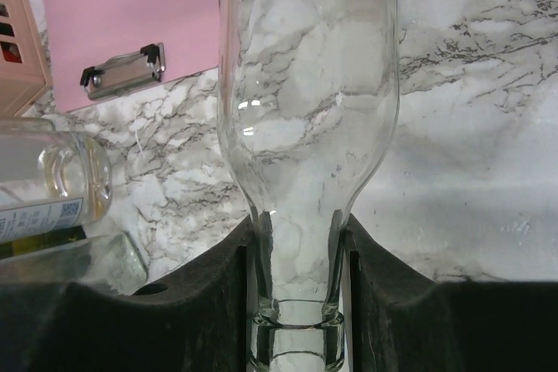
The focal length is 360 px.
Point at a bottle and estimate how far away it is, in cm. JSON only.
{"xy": [37, 174], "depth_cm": 28.7}
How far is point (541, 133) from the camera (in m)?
0.166
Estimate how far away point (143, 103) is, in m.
0.295
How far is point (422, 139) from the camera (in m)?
0.192
